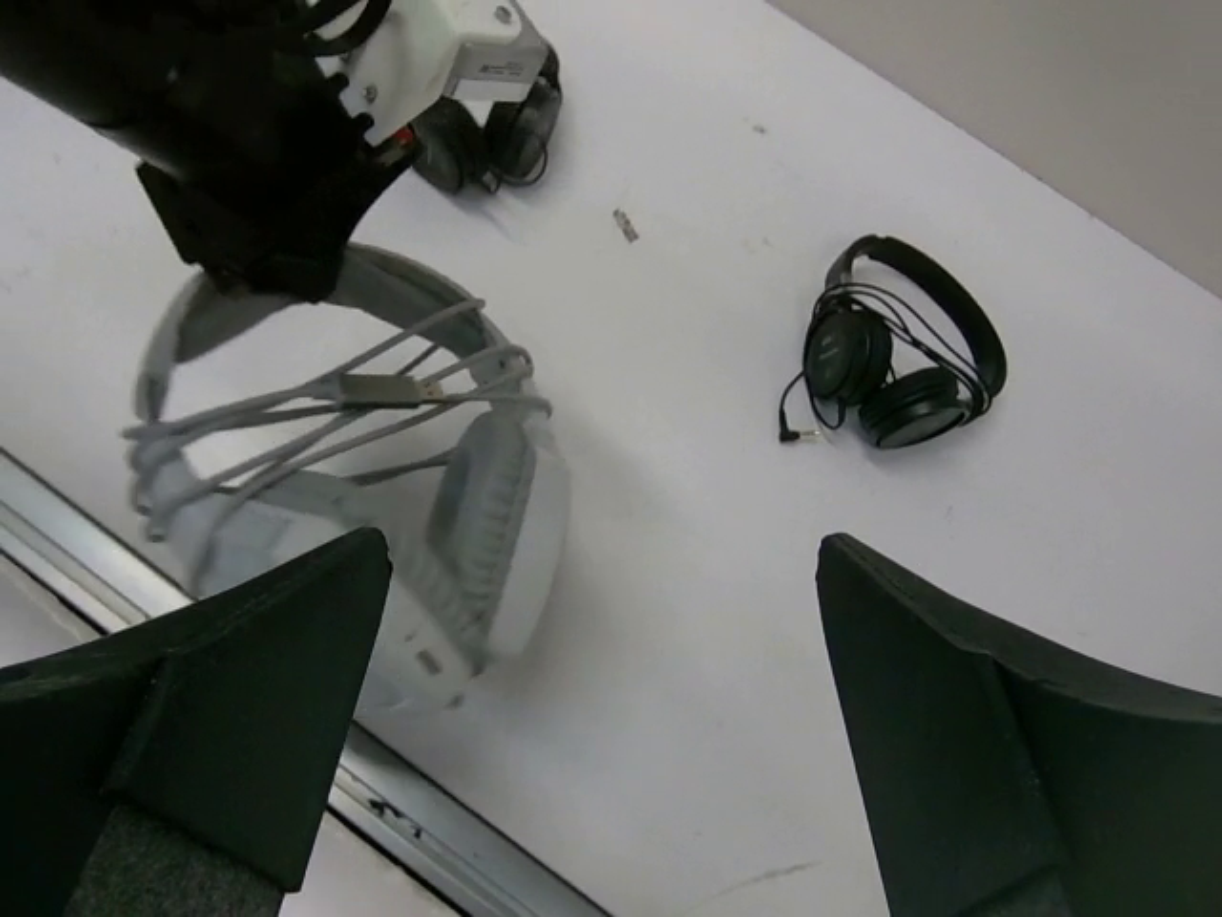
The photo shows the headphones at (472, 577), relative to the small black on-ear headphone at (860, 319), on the left.
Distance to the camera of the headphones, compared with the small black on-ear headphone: closer.
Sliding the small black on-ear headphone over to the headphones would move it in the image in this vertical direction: down.
